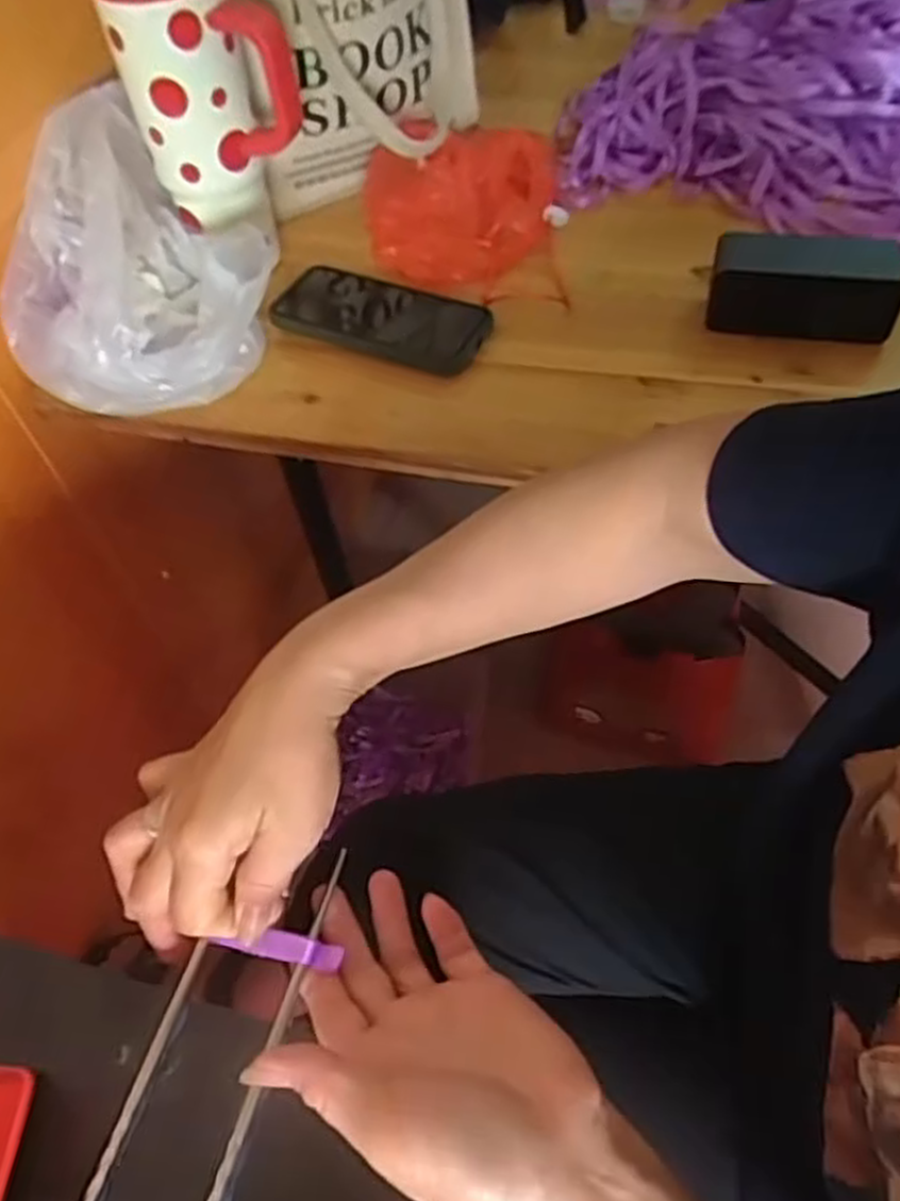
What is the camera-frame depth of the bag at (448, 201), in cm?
71.0
